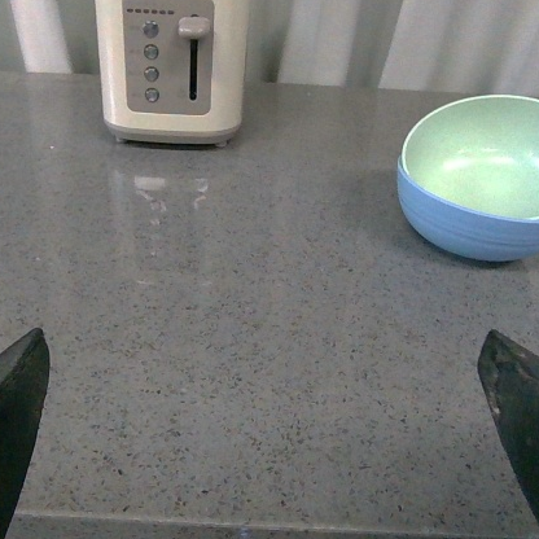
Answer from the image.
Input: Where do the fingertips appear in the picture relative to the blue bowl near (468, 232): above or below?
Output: below
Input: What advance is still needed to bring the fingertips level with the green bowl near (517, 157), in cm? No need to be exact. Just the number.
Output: 32
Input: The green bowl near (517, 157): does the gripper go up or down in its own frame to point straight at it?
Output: down
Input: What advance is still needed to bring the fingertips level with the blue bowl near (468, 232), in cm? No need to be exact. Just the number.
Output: 23
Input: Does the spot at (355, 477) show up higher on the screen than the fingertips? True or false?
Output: false
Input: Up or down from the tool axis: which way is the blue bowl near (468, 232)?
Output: down
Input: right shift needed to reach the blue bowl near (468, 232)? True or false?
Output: true
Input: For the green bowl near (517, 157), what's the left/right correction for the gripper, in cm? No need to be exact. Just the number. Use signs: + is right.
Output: +24
